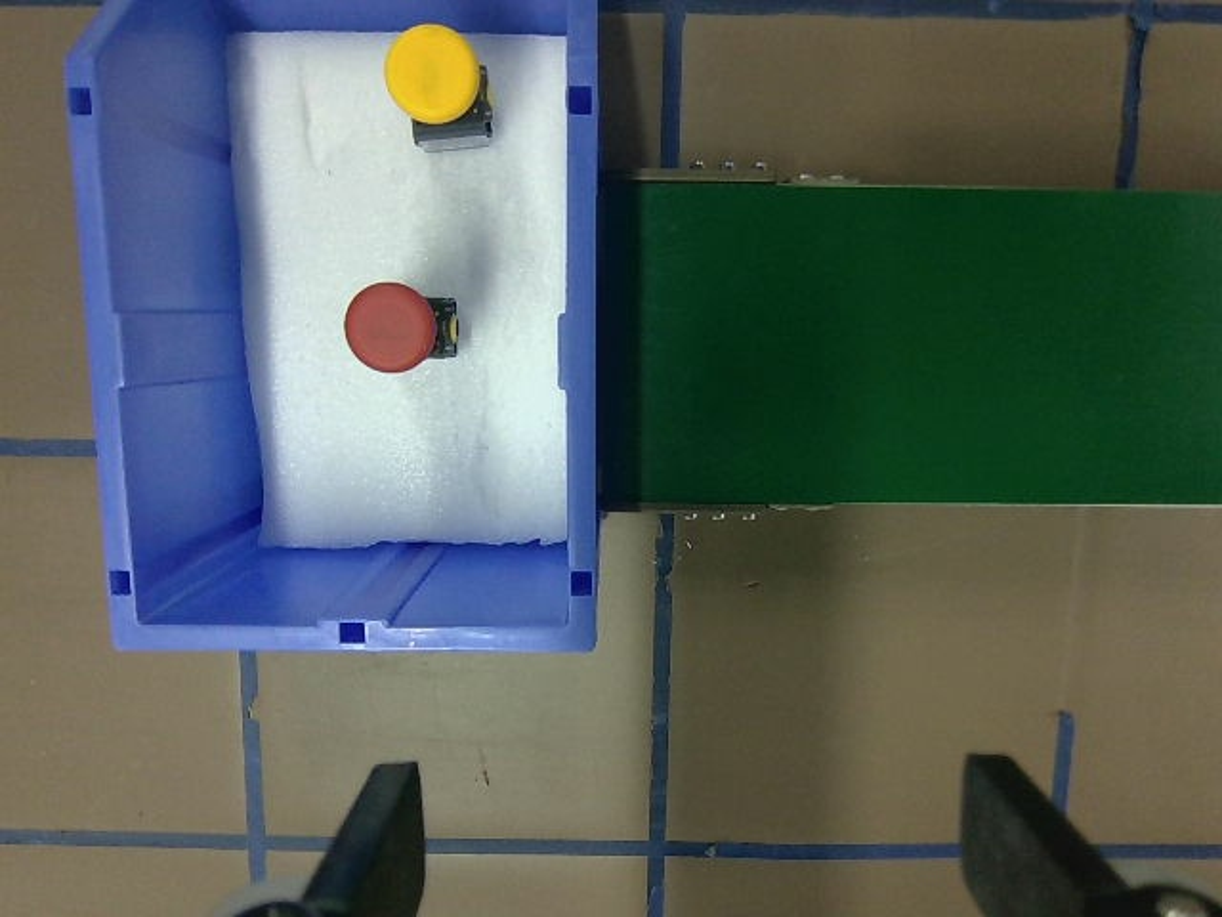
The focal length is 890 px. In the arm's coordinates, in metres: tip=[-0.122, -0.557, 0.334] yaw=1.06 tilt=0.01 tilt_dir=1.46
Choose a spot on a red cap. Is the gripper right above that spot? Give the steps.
Red cap: pixel (388, 323)
Where the gripper would land: (641, 520)
Gap right in the image ≈ -0.106 m
Gap up in the image ≈ 0.094 m
Image right, in the arm's axes = (cos(yaw), sin(yaw)) = (cos(1.06), sin(1.06)) = (0.489, 0.872)
Image up, in the arm's axes = (-sin(yaw), cos(yaw)) = (-0.872, 0.489)
Move = gap right · image right + gap up · image up = -0.106 · (0.489, 0.872) + 0.094 · (-0.872, 0.489) = (-0.134, -0.046) m
Target = tip + move = (-0.122, -0.557) + (-0.134, -0.046) = (-0.256, -0.603) m
Length of the move = √((-0.134)² + (-0.046)²) = 0.142 m
Lined up (within 0.02 m)? 0.142 ≥ 0.02, so no
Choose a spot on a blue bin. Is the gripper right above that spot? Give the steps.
Blue bin: pixel (193, 577)
Where the gripper would land: (641, 520)
Gap right in the image ≈ -0.208 m
Gap up in the image ≈ -0.018 m
Image right, in the arm's axes = (cos(yaw), sin(yaw)) = (cos(1.06), sin(1.06)) = (0.489, 0.872)
Image up, in the arm's axes = (-sin(yaw), cos(yaw)) = (-0.872, 0.489)
Move = gap right · image right + gap up · image up = -0.208 · (0.489, 0.872) + (-0.018) · (-0.872, 0.489) = (-0.086, -0.190) m
Target = tip + move = (-0.122, -0.557) + (-0.086, -0.190) = (-0.208, -0.747) m
Length of the move = √((-0.086)² + (-0.190)²) = 0.209 m
Lined up (within 0.02 m)? 0.209 ≥ 0.02, so no
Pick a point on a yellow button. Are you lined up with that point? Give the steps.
Yellow button: pixel (430, 62)
Where the gripper would land: (641, 520)
Gap right in the image ≈ -0.082 m
Gap up in the image ≈ 0.199 m
Image right, in the arm's axes = (cos(yaw), sin(yaw)) = (cos(1.06), sin(1.06)) = (0.489, 0.872)
Image up, in the arm's axes = (-sin(yaw), cos(yaw)) = (-0.872, 0.489)
Move = gap right · image right + gap up · image up = -0.082 · (0.489, 0.872) + 0.199 · (-0.872, 0.489) = (-0.214, 0.026) m
Target = tip + move = (-0.122, -0.557) + (-0.214, 0.026) = (-0.336, -0.531) m
Length of the move = √((-0.214)² + 0.026²) = 0.216 m
Lined up (within 0.02 m)? 0.216 ≥ 0.02, so no
